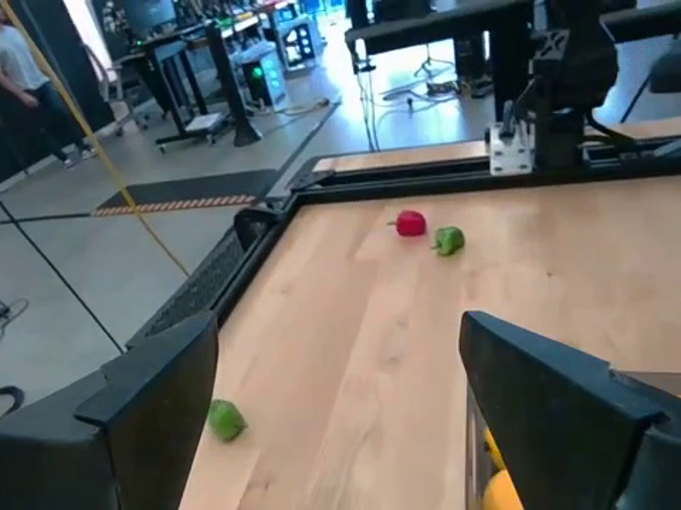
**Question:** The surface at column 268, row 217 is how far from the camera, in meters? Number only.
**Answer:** 0.66

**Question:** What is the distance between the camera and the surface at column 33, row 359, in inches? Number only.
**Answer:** 78

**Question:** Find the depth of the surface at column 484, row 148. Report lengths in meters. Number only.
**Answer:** 0.74

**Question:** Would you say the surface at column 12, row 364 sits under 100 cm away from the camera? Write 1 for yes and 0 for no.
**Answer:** 0

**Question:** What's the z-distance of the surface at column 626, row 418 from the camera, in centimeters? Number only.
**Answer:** 6

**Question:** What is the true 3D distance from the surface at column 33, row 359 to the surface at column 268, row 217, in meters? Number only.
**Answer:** 1.95

